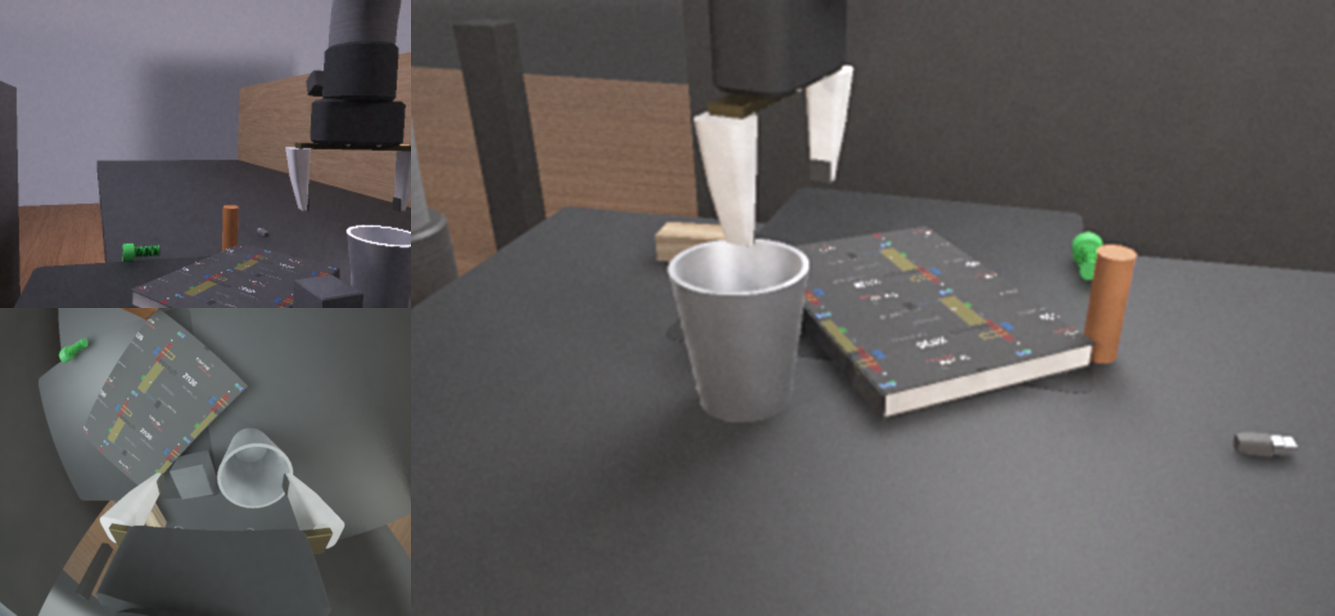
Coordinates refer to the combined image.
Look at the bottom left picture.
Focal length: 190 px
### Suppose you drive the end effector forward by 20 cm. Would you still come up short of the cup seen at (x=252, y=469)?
No.

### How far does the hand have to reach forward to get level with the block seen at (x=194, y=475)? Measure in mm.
Roughly 64 mm.

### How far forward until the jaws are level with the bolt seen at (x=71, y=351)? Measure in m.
Roughly 0.090 m.

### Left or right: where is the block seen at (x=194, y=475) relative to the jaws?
Left.

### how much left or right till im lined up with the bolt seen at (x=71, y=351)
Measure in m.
Left 0.232 m.

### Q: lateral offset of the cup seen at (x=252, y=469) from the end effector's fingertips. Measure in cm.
Right 3.5 cm.

